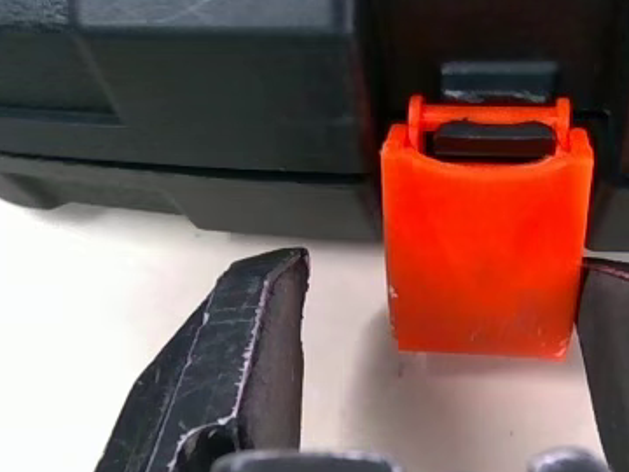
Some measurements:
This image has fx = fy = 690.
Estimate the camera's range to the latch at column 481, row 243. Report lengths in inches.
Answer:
3.8 in
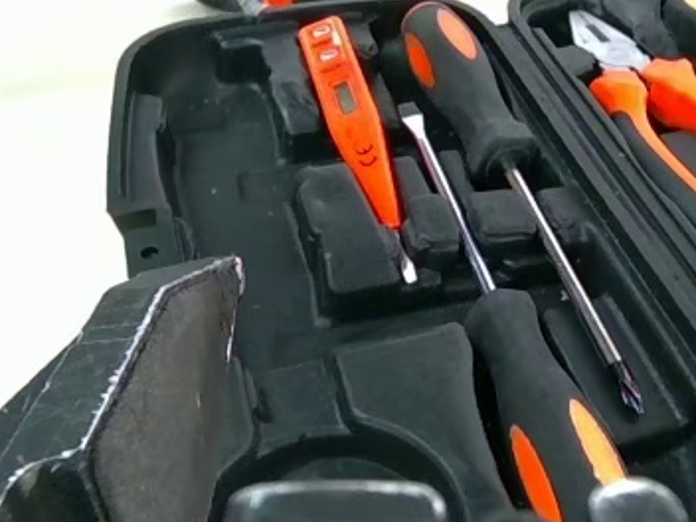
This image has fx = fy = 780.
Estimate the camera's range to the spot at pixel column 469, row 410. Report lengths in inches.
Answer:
7.1 in
